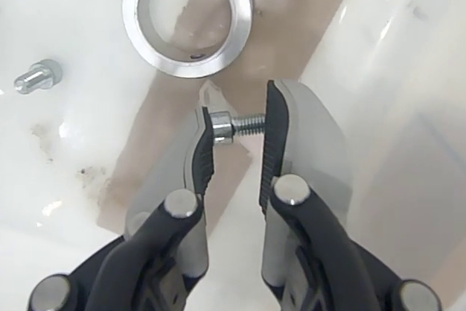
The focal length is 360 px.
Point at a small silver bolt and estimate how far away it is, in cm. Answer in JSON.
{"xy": [45, 74], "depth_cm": 15.5}
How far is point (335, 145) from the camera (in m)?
0.103
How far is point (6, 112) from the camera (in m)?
0.173
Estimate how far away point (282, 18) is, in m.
0.148
